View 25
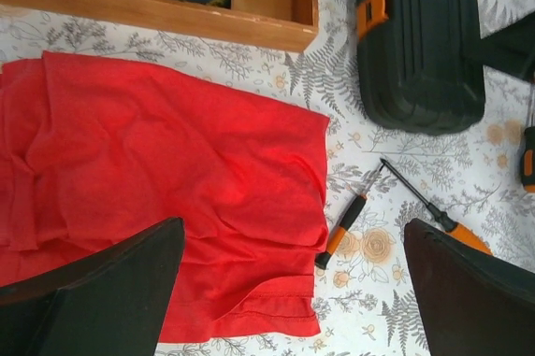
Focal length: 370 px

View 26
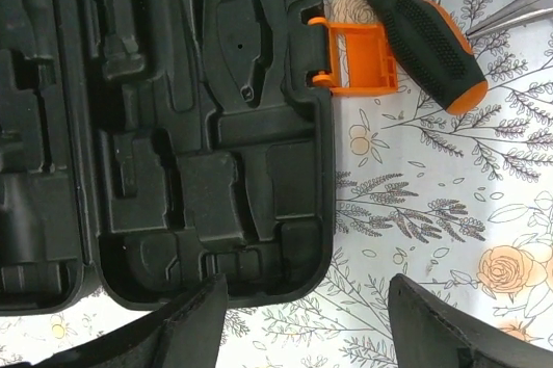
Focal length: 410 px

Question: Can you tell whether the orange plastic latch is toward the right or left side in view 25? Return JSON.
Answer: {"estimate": "right"}

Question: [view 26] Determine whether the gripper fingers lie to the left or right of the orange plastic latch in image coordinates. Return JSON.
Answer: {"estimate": "left"}

